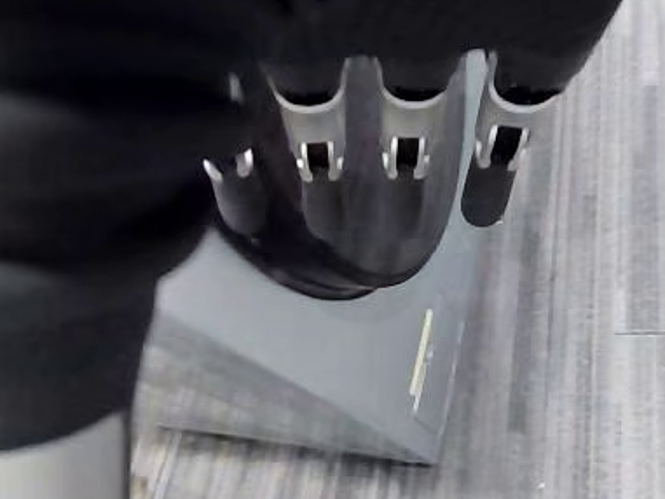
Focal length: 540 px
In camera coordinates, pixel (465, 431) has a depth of 23.4 in.
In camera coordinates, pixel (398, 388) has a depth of 20.7 in.
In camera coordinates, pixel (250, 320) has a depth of 13.5 in.
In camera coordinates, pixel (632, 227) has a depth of 24.7 in.
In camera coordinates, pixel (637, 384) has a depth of 21.4 in.
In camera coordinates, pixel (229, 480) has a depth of 27.6 in.
